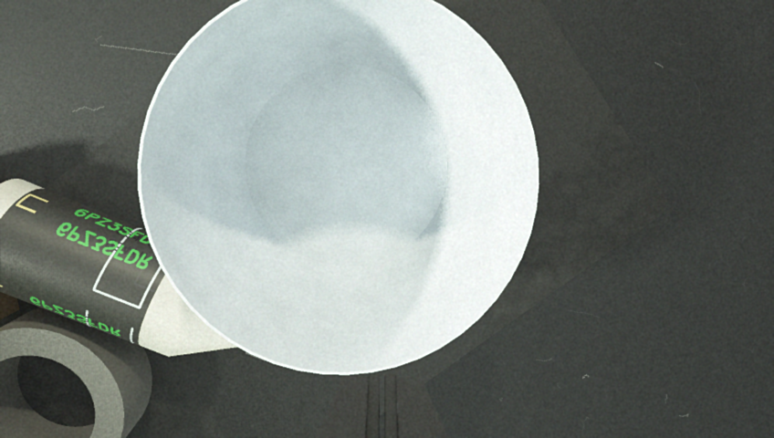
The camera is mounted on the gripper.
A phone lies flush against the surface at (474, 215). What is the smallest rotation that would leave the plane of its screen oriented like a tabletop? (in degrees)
77
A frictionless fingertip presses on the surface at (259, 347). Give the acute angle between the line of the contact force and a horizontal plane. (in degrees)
1
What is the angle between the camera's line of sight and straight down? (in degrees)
10
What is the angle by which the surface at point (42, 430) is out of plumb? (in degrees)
0
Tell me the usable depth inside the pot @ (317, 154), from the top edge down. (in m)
0.124
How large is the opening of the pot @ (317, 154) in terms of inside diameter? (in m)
0.181
